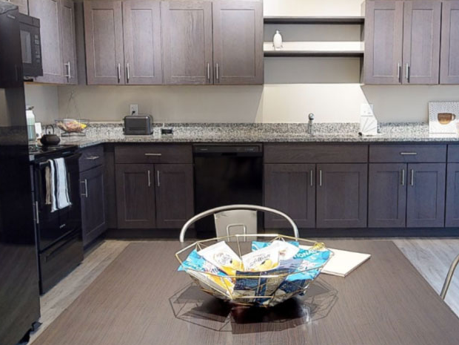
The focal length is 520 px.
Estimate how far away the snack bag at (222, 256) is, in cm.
147.5
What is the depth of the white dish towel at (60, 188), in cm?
358.6
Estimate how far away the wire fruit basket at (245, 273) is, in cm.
131.1
